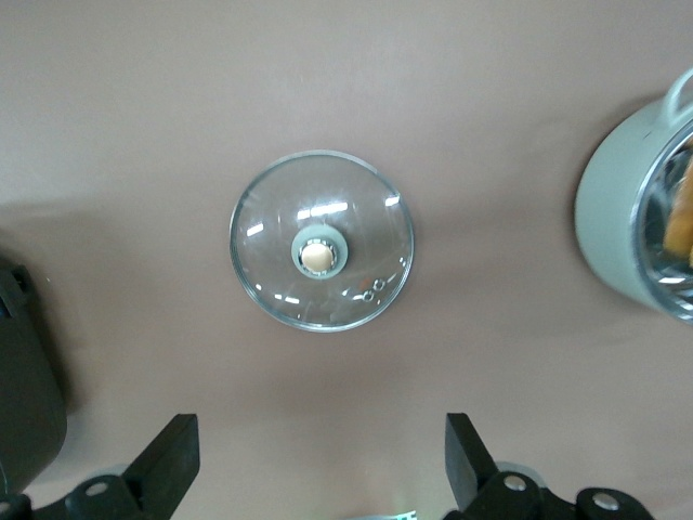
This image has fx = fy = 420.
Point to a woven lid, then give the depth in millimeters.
There isn't a woven lid in this view.
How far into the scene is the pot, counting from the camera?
425 mm
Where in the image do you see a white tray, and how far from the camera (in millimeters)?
I can't find the white tray in this picture.
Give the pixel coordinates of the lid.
(272, 239)
